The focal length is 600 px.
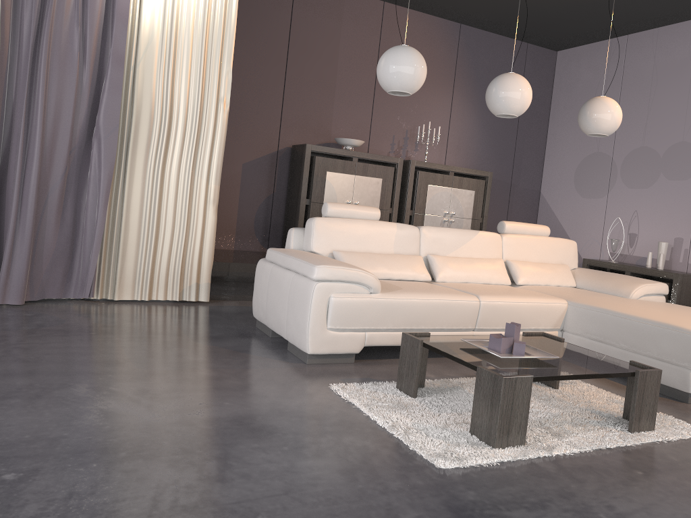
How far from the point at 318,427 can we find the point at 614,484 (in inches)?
41.5

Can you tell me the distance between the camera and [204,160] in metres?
4.39

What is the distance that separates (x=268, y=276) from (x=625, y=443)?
6.90 ft

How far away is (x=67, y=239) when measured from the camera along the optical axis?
3.95m

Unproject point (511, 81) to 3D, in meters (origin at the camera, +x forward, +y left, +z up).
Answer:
(3.91, -1.08, 0.97)

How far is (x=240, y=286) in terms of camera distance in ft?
15.6

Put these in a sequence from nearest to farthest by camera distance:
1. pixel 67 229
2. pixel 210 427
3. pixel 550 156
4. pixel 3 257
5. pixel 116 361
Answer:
1. pixel 210 427
2. pixel 116 361
3. pixel 3 257
4. pixel 67 229
5. pixel 550 156

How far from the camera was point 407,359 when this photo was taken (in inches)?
109

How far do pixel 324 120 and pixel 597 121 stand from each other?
2.69 m

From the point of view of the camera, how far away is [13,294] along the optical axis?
3.74 m

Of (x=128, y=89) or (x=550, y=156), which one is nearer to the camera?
(x=128, y=89)

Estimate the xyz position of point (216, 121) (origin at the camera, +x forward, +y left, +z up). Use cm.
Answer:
(443, 95, 80)

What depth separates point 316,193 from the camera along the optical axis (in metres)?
5.63

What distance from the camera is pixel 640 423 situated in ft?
8.44

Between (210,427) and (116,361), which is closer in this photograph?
(210,427)

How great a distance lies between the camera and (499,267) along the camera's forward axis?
429cm

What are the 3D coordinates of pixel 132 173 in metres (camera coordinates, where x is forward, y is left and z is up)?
(4.17, 1.49, 0.39)

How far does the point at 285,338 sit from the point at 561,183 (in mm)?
4911

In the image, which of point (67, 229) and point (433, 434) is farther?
point (67, 229)

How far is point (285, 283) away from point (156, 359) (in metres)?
0.82

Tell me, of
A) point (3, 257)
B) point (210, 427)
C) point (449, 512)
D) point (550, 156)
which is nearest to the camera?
point (449, 512)

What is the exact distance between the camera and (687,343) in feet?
10.3

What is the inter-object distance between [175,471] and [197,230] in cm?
277
